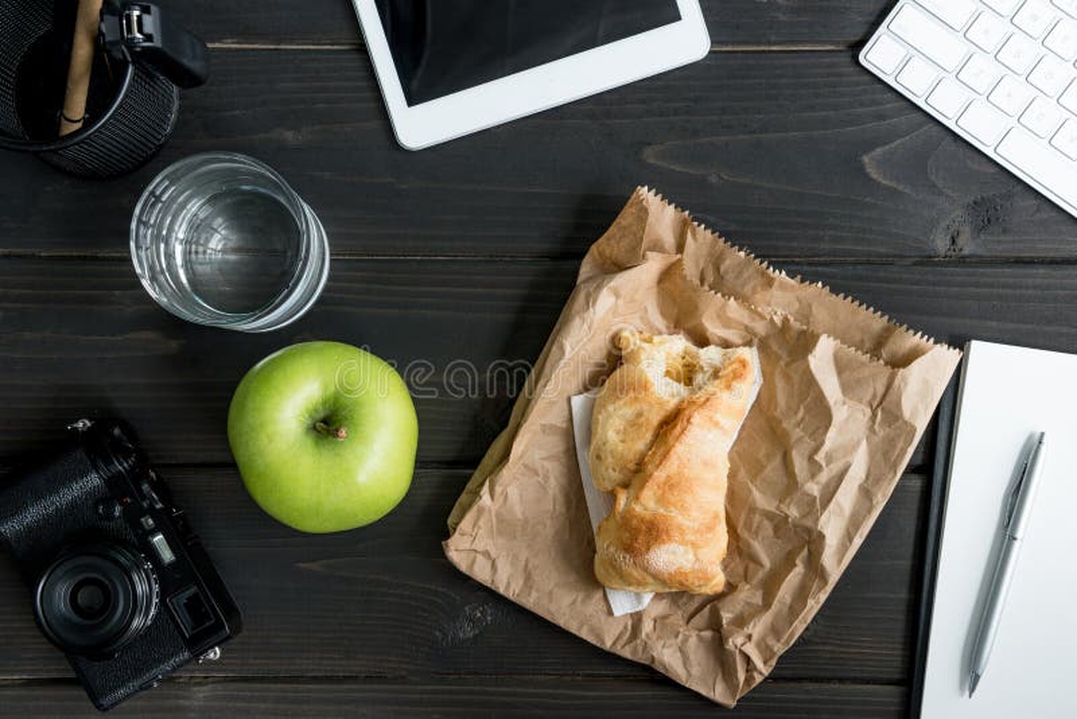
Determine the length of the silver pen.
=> 132 mm
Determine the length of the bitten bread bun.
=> 120 mm
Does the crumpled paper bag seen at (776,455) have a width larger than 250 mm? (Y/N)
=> N
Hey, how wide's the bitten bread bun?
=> 65 mm
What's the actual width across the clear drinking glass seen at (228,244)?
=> 85 mm
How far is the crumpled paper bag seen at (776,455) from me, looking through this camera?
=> 554 mm
